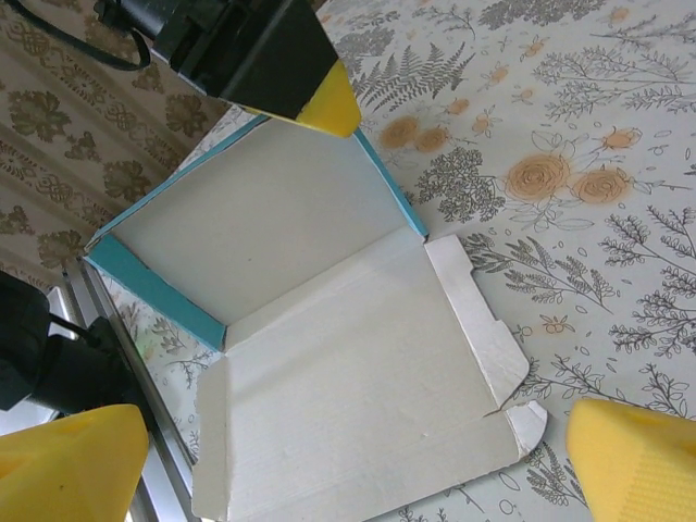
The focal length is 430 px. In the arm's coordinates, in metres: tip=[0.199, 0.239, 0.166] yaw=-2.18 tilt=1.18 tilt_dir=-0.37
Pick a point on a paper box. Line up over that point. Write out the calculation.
Paper box: pixel (351, 402)
Spot straight below the gripper: (520, 513)
Gap right in the image ~ -0.089 m
Gap up in the image ~ 0.071 m
Image right, in the arm's axes = (cos(yaw), sin(yaw)) = (cos(-2.18), sin(-2.18)) = (-0.572, -0.820)
Image up, in the arm's axes = (-sin(yaw), cos(yaw)) = (0.820, -0.572)
Move = gap right * image right + gap up * image up = -0.089 * (-0.572, -0.820) + 0.071 * (0.820, -0.572) = (0.109, 0.032) m
Goal = tip + move = (0.199, 0.239) + (0.109, 0.032) = (0.308, 0.271) m
Distance to move = sqrt(0.109**2 + 0.032**2) = 0.114 m
Already lined up (within 0.02 m)? 0.114 >= 0.02, so no
